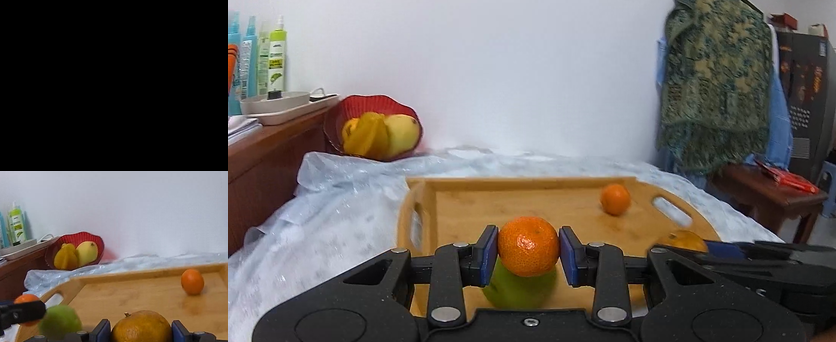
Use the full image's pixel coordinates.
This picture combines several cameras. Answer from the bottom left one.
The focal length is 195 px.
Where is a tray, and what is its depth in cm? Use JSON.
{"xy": [143, 293], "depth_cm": 34.9}
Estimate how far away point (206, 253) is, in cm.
66.6
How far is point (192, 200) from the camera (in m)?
0.637
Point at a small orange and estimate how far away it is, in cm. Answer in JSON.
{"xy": [192, 282], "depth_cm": 29.4}
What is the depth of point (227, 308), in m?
0.254
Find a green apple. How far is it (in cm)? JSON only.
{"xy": [60, 323], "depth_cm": 21.1}
